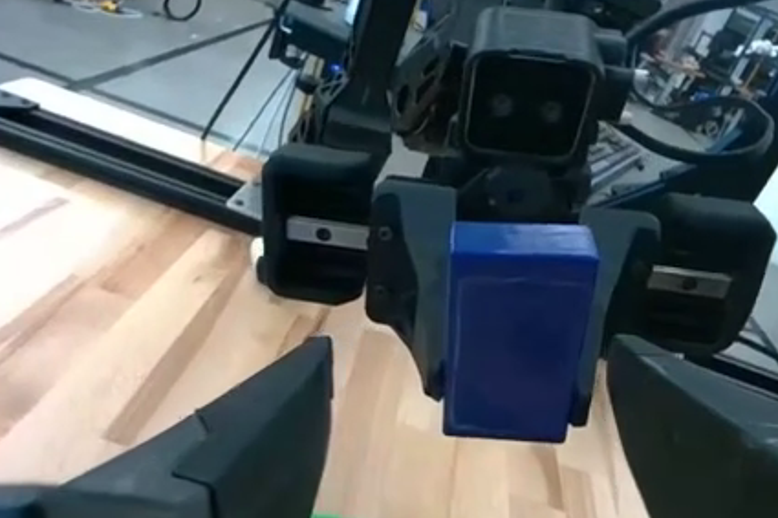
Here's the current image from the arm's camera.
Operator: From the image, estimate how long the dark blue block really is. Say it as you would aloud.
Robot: Six centimetres
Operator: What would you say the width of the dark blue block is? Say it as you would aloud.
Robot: Three centimetres
